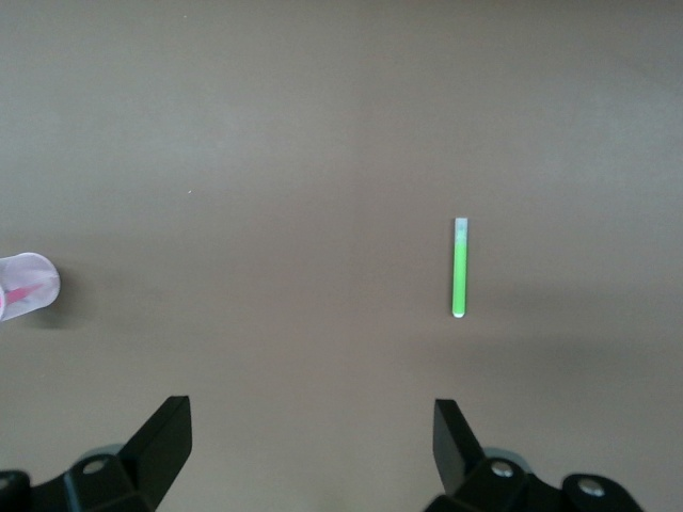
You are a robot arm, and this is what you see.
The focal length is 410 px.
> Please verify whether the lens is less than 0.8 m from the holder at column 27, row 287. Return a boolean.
True
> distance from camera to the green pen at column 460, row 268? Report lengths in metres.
It's about 0.545 m away.
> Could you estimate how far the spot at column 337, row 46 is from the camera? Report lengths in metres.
Estimated at 0.520 m.
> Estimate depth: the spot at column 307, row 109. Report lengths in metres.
About 0.534 m from the camera.
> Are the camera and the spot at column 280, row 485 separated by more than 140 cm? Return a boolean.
False
